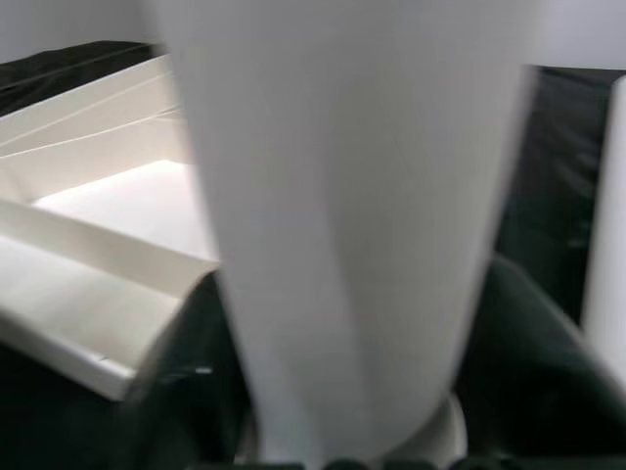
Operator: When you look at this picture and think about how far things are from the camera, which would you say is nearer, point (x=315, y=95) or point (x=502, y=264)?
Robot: point (x=315, y=95)
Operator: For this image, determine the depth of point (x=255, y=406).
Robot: 65 mm
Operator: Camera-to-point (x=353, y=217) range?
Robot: 58 mm
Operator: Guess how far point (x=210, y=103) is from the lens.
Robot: 53 mm
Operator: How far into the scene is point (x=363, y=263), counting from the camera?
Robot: 61 mm
